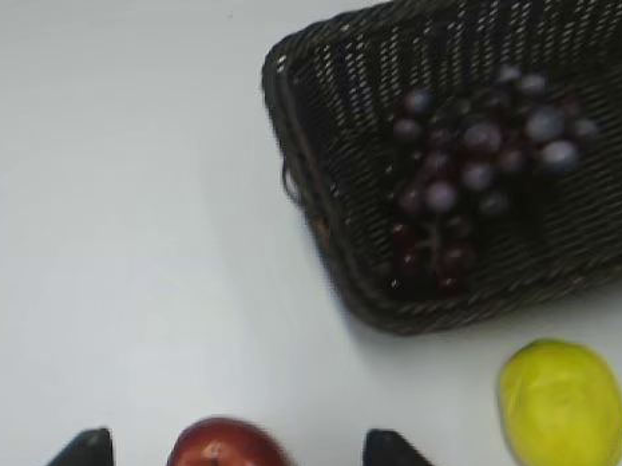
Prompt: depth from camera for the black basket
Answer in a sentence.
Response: The range from the camera to the black basket is 0.418 m.

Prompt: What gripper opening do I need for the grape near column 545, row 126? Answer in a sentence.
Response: The span of the grape near column 545, row 126 from edge to edge is 0.025 m.

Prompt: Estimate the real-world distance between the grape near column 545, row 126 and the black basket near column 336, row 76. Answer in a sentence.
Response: Going straight from the grape near column 545, row 126 to the black basket near column 336, row 76 covers 0.140 m.

